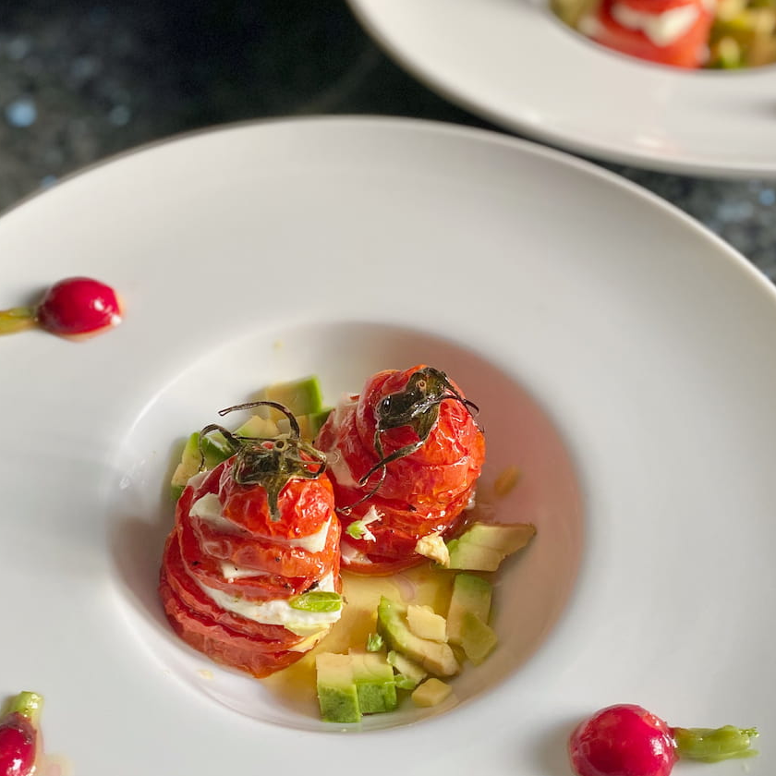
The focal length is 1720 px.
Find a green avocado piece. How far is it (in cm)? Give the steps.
Pixel: (411, 642)
Endpoints: (378, 610), (454, 674)
Apparent size = √((454 − 378)² + (674 − 610)²) = 99 px
Real size ≈ 2.5 cm
Depth = focal length × real size / apparent size = 1720 × 2.5 / 99 = 43.4 cm
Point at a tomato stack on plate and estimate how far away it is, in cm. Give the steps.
Pixel: (253, 565)
Endpoints: (236, 668), (271, 443)
Apparent size = √((271 − 236)² + (668 − 443)²) = 228 px
Real size ≈ 5.5 cm
Depth = focal length × real size / apparent size = 1720 × 5.5 / 228 = 41.5 cm
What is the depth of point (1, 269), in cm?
47.8
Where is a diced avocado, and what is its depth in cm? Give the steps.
Pixel: (488, 546)
Endpoints: (448, 560), (536, 529)
Apparent size = √((536 − 448)² + (560 − 529)²) = 93 px
Real size ≈ 2.4 cm
Depth = focal length × real size / apparent size = 1720 × 2.4 / 93 = 44.4 cm
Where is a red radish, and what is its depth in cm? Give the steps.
Pixel: (646, 747)
Endpoints: (568, 752), (754, 736)
Apparent size = √((754 − 568)² + (752 − 736)²) = 187 px
Real size ≈ 4.2 cm
Depth = focal length × real size / apparent size = 1720 × 4.2 / 187 = 38.6 cm
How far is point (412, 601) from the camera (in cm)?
45.5
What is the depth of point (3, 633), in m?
0.41
